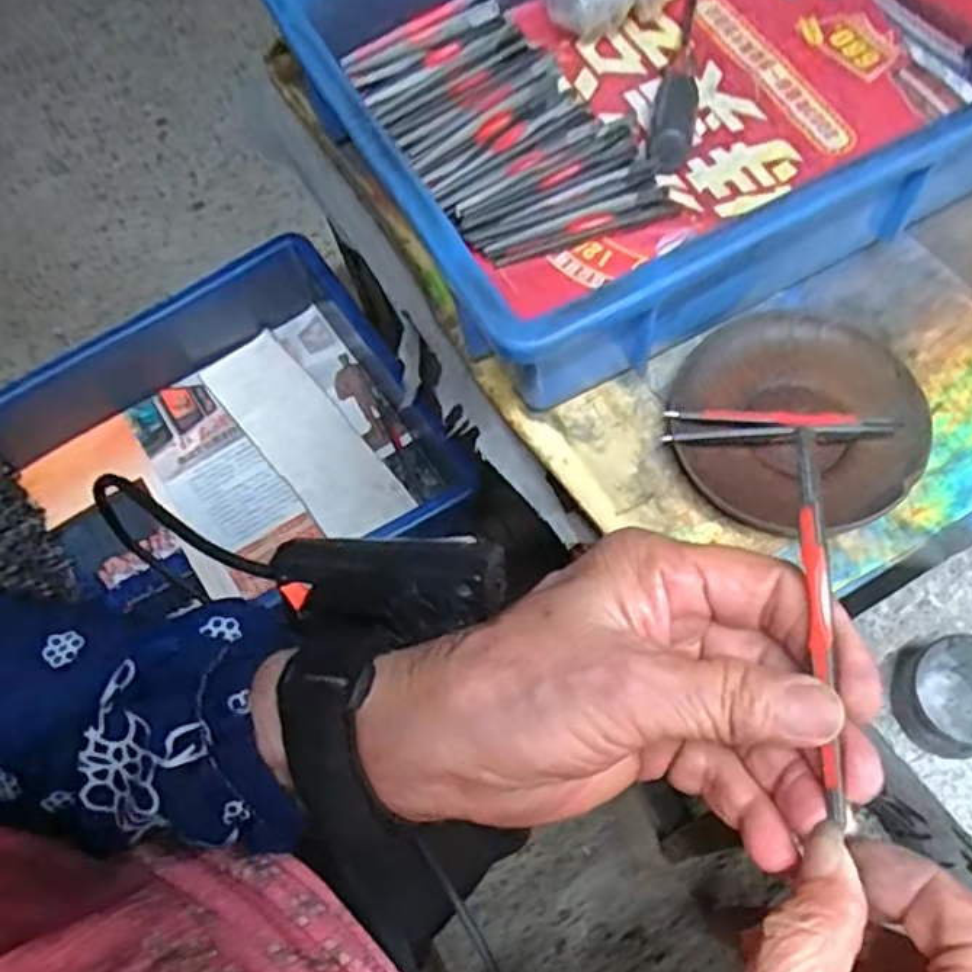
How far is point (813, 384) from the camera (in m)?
0.374
